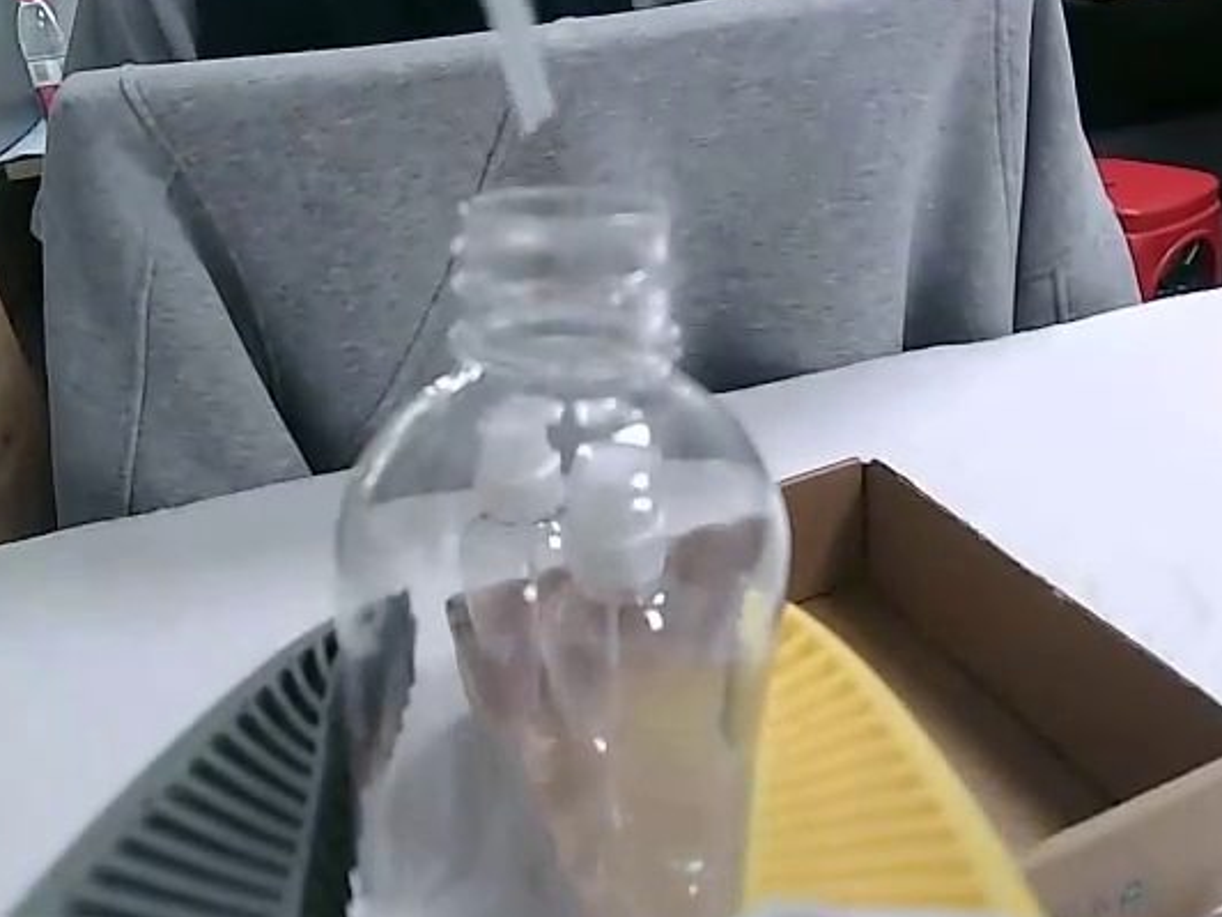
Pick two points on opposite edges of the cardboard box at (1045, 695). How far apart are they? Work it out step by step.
Physical size ≈ 15.9 cm
Opposite edges: (866, 464), (1211, 909)
Size in the image = √((1211 - 866)² + (909 - 464)²) = 563 px
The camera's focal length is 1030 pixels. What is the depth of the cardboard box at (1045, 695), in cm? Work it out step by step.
Distance = focal length × physical size / size in the image = 1030 × 15.9 / 563 = 29.1 cm
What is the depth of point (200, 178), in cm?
45.1
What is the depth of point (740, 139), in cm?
47.3
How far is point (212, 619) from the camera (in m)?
0.416
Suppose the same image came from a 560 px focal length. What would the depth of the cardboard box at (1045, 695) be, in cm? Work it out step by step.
Distance = focal length × physical size / size in the image = 560 × 15.9 / 563 = 15.8 cm
